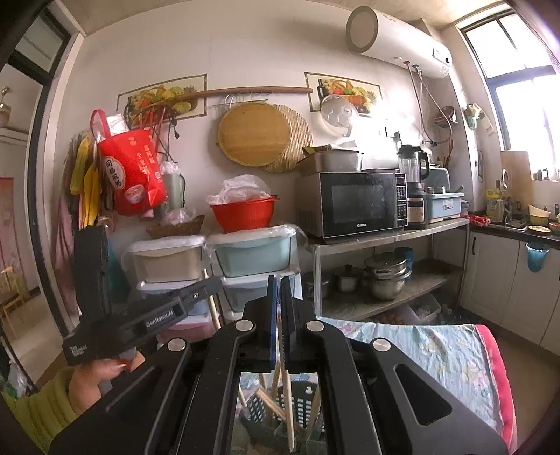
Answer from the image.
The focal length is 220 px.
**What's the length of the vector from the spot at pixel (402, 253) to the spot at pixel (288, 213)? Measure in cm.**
67.6 cm

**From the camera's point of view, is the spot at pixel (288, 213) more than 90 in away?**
Nope

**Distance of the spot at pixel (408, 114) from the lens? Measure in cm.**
123.8 cm

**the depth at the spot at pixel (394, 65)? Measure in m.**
1.150 m

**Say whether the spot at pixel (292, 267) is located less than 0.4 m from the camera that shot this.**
Nope

